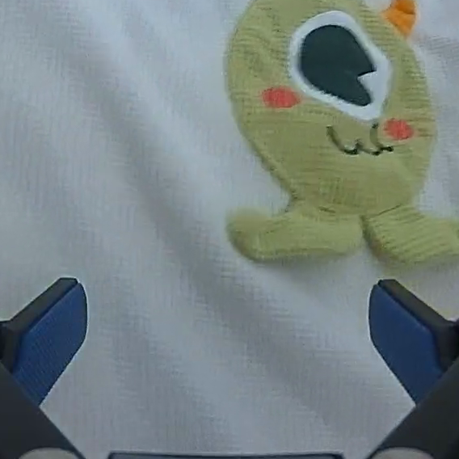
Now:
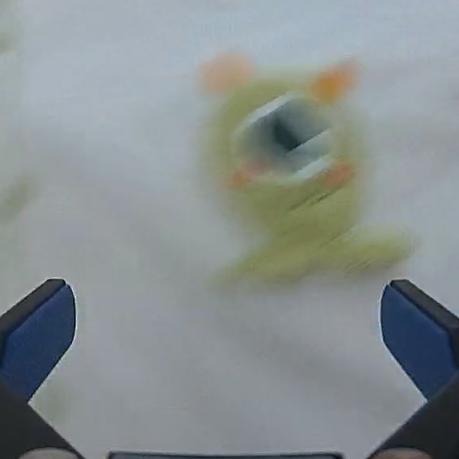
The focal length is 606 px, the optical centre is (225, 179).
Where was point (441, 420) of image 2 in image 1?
on the gripper
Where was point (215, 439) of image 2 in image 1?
out of view
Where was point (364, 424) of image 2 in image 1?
out of view
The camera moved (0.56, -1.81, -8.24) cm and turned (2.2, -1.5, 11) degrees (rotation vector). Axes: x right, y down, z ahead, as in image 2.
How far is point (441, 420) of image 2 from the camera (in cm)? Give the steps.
In image 1: it moves with the camera, so can't triangulate
Depth ≈ 7.3 cm
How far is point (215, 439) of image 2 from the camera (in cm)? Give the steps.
In image 1: out of view, so can't triangulate
Depth ≈ 20.7 cm
